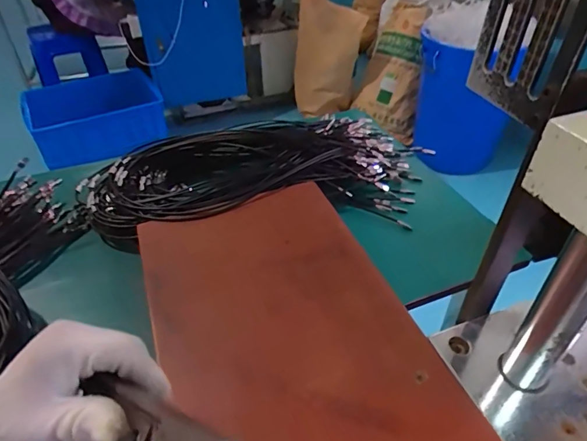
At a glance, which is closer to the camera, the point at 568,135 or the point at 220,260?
the point at 568,135

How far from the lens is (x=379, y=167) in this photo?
2.407 ft

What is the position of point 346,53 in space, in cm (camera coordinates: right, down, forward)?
(24.2, -76.7, 198.5)

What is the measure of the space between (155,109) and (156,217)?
1.863 metres

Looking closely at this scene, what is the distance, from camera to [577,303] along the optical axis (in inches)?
12.80

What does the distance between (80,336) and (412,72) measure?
1.958m

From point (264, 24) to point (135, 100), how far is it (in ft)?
2.912

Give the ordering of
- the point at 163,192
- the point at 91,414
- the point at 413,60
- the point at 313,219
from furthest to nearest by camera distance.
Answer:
the point at 413,60 > the point at 163,192 > the point at 313,219 > the point at 91,414

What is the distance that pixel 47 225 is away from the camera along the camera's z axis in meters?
0.670

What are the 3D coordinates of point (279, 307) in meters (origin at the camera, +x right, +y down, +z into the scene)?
(-0.016, 0.096, 0.478)

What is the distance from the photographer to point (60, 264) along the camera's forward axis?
2.019 feet

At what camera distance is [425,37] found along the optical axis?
166.3cm

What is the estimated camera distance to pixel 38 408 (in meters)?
0.252

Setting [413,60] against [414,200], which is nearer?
[414,200]

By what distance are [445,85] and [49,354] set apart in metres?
1.835

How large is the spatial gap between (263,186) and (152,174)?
223 millimetres

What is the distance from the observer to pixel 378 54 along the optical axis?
199.7cm

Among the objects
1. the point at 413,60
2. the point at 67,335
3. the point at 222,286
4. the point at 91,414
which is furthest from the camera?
the point at 413,60

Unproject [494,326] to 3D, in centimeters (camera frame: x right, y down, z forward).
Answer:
(22.1, 11.7, 47.6)

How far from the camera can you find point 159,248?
0.572 meters

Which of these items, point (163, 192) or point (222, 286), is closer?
point (222, 286)

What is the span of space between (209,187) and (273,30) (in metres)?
1.970

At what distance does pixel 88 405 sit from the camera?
0.249m
